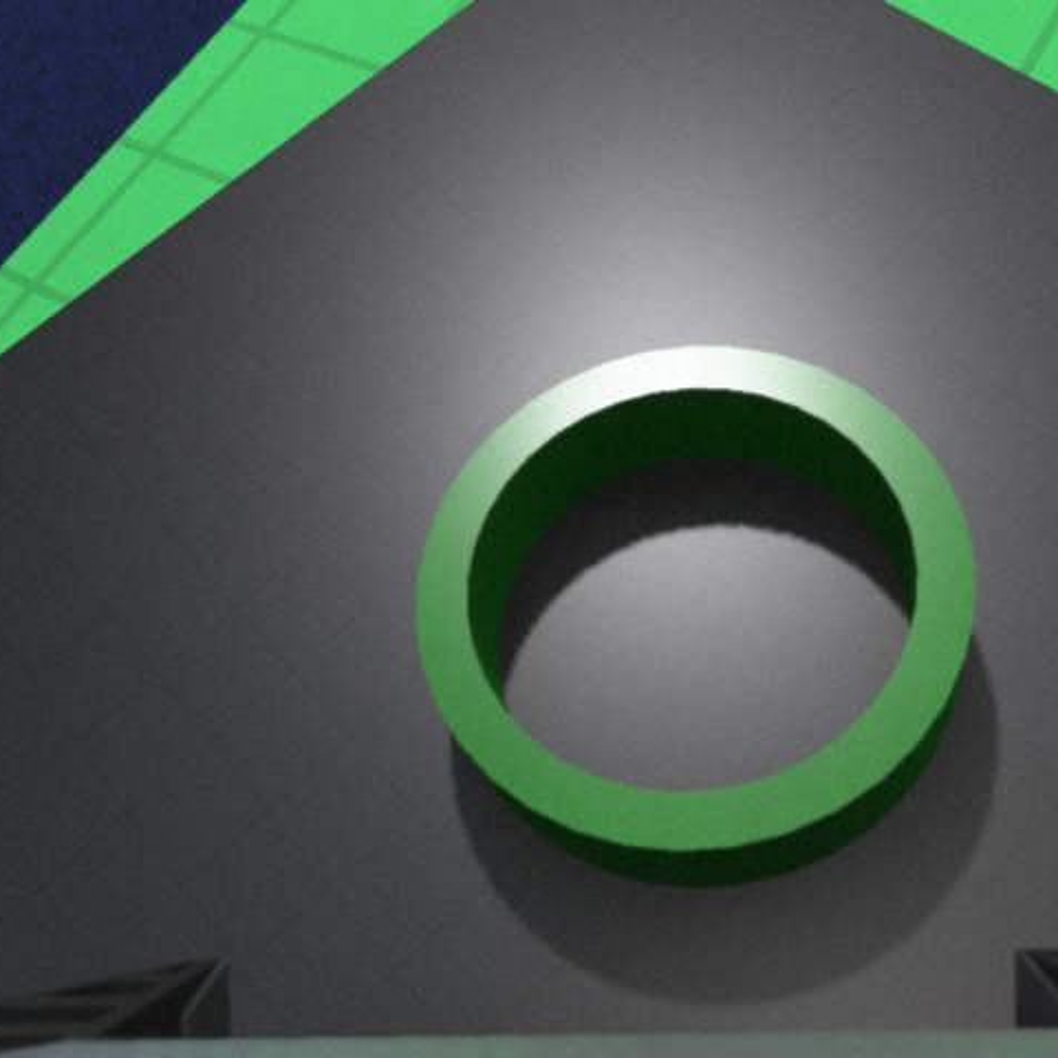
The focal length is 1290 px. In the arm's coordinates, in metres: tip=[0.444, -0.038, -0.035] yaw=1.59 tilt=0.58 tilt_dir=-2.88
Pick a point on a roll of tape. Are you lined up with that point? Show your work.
Roll of tape: at (651, 430)
Where the gripper would land: (656, 1036)
Offset right in the image ≈ 0.004 m
Offset up in the image ≈ 0.107 m
Image right, in the arm's axes = (cos(yaw), sin(yaw)) = (cos(1.59), sin(1.59)) = (-0.019, 1.000)
Image up, in the arm's axes = (-sin(yaw), cos(yaw)) = (-1.000, -0.019)
Move = offset right × image right + offset up × image up = 0.004 × (-0.019, 1.000) + 0.107 × (-1.000, -0.019) = (-0.107, 0.002) m
Goal = tip + move = (0.444, -0.038) + (-0.107, 0.002) = (0.337, -0.036) m
Distance to move = √((-0.107)² + 0.002²) = 0.107 m
Lined up (within 0.02 m)? 0.107 ≥ 0.02, so no
